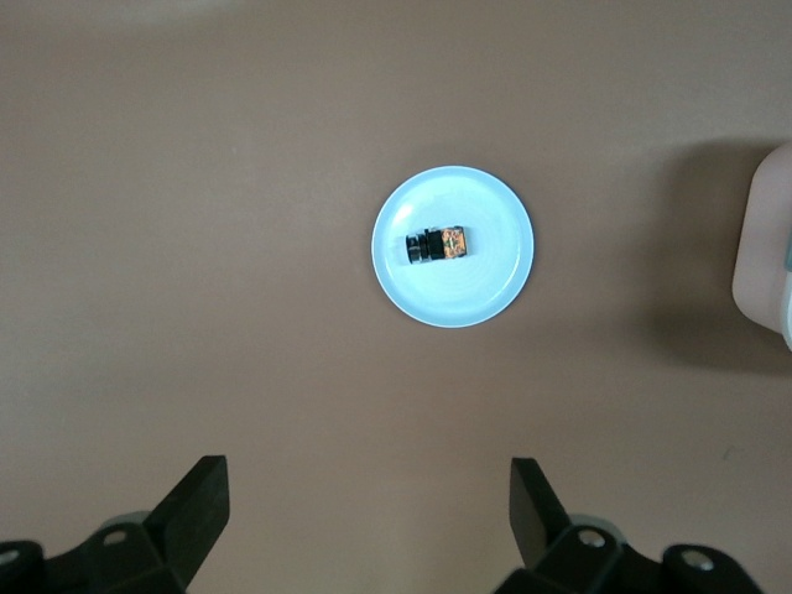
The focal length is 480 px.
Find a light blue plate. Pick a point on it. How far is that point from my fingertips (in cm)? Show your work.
Where the fingertips would meet: at (369, 483), depth ≈ 16.4 cm
Light blue plate: at (460, 291), depth ≈ 57.3 cm
Forward = object depth - fingertip depth = 57.3 - 16.4 = 40.9 cm
Right of the fingertips ≈ 8.3 cm
Down from the fingertips ≈ -7.5 cm
Total distance = √(forward² + right² + down²) = √(40.9² + 8.3² + (-7.5)²) = 42.4 cm
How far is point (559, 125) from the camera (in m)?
0.534
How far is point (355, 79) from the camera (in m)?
0.553
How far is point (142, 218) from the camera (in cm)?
61.5
